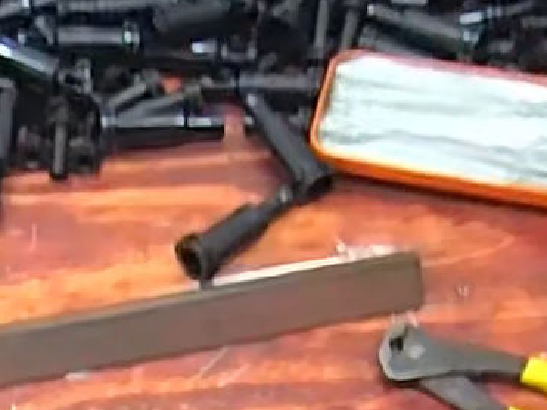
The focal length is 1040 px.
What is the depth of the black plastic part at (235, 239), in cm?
51.5
